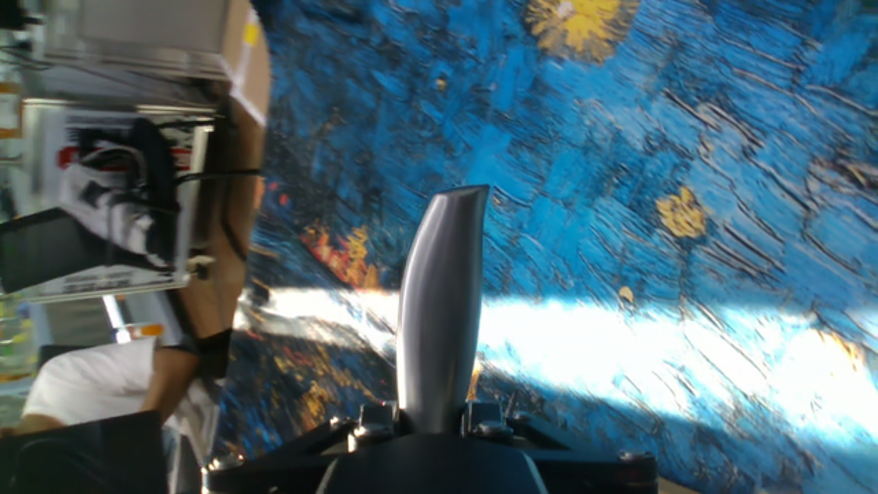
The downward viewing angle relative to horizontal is 38 deg.
